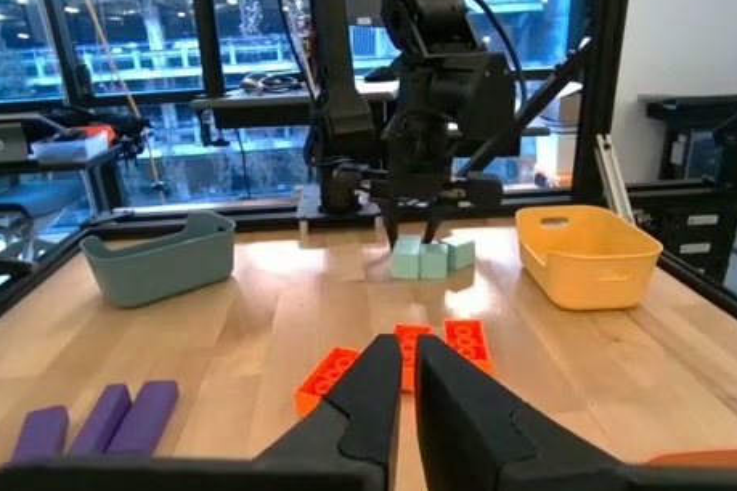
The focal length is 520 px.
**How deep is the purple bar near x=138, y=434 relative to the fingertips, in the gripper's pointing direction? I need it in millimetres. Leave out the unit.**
186

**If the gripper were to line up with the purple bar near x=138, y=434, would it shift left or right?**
left

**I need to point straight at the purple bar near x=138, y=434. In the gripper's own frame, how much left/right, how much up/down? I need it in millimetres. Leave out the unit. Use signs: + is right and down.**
-157, 164

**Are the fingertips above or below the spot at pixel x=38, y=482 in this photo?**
above

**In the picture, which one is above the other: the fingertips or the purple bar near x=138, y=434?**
the fingertips

